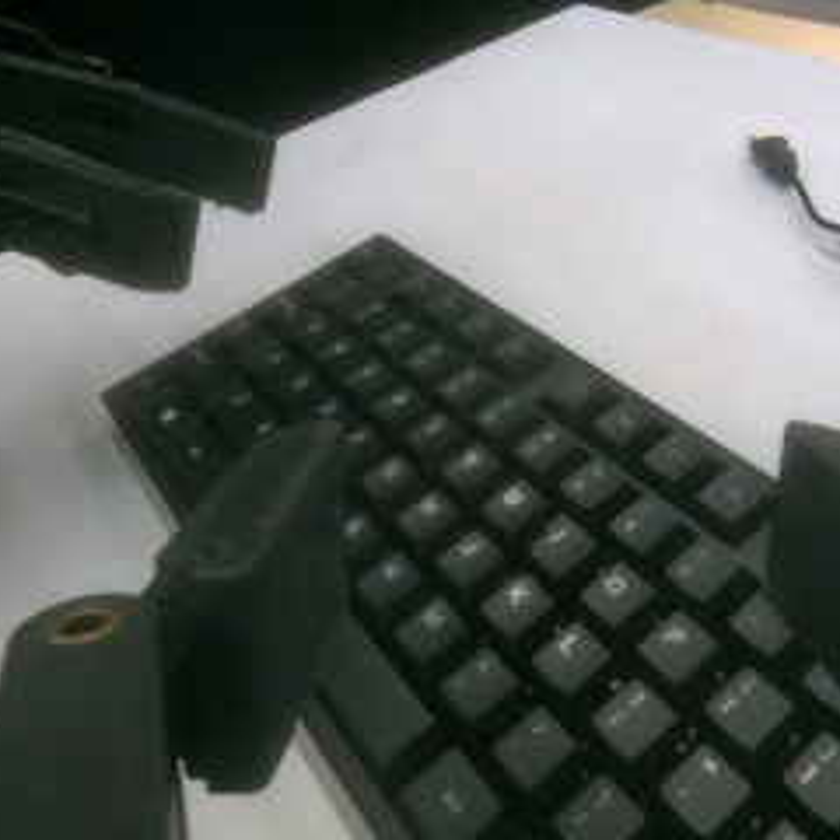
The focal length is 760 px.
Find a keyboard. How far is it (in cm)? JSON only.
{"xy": [575, 691], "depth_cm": 16.5}
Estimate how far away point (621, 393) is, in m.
0.228
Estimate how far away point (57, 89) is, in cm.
21.0
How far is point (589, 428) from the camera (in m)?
0.218
